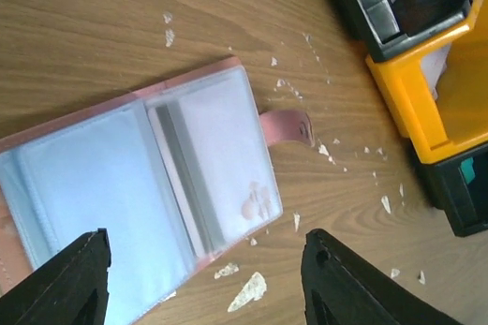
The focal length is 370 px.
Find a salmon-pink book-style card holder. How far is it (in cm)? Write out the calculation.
Location: (162, 165)
Opposite edges: (111, 100), (177, 285)
Size in pixels = √((177 − 111)² + (285 − 100)²) = 196 px
Physical size ≈ 9.7 cm
Distance = focal length × physical size / size in pixels = 370 × 9.7 / 196 = 18.3 cm
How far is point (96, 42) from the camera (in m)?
0.172
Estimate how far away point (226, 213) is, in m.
0.202
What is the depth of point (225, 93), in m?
0.205
